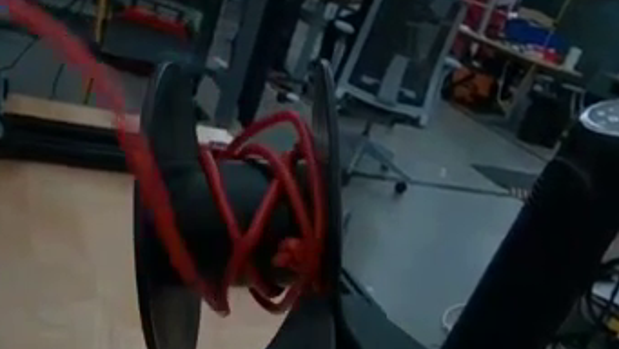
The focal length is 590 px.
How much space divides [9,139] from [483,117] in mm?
5282

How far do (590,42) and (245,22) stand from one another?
340.4 centimetres

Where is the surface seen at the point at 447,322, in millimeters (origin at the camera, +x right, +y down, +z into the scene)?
(512, 554, 2186)

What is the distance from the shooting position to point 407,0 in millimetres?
3095

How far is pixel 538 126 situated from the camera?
5.06 meters

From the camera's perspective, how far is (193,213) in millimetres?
117

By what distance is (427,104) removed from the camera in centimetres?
314.8

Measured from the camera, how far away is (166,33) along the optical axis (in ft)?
10.64

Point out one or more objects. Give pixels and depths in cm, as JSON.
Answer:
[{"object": "black spool", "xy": [233, 226], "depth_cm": 11.5}]

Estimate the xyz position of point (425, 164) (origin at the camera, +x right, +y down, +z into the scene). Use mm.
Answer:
(756, -58, 3928)

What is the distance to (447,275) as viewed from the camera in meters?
2.54

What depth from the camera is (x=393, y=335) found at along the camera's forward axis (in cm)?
8.2

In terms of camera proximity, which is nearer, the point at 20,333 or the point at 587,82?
the point at 20,333

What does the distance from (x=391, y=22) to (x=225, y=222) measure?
10.152 feet

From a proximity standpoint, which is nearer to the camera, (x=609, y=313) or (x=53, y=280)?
(x=53, y=280)

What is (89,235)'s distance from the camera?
486mm

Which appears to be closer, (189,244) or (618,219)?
(189,244)

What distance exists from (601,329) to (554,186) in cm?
154.0
